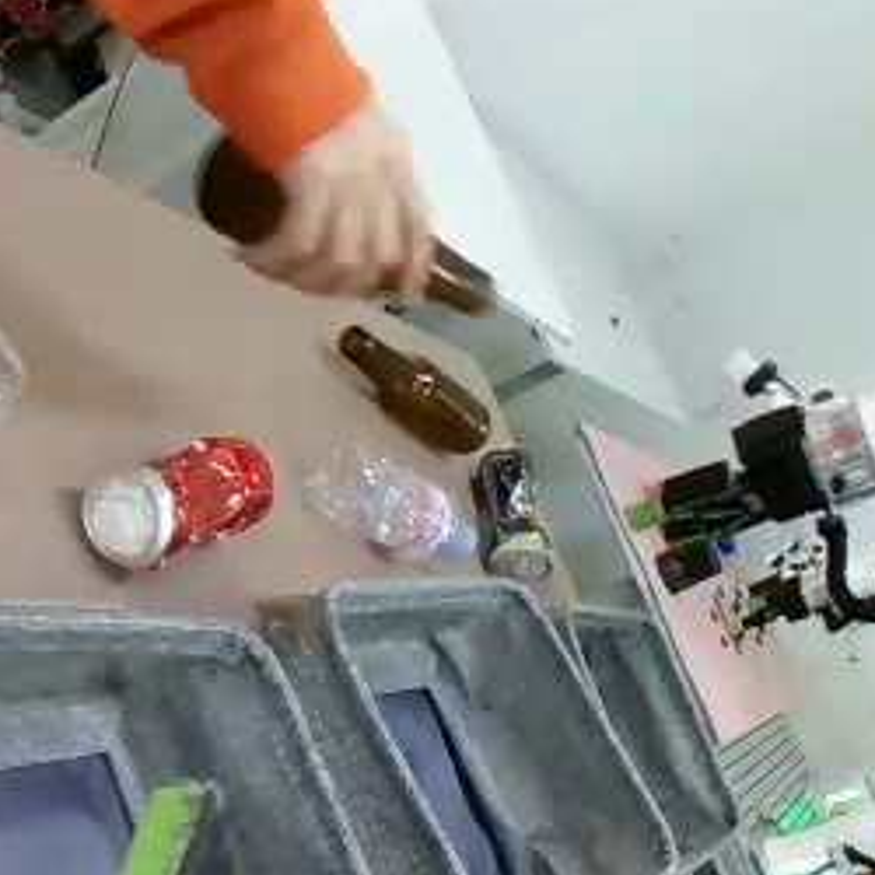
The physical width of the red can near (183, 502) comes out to 4.7 centimetres.
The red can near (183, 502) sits 60.5 centimetres from the camera.
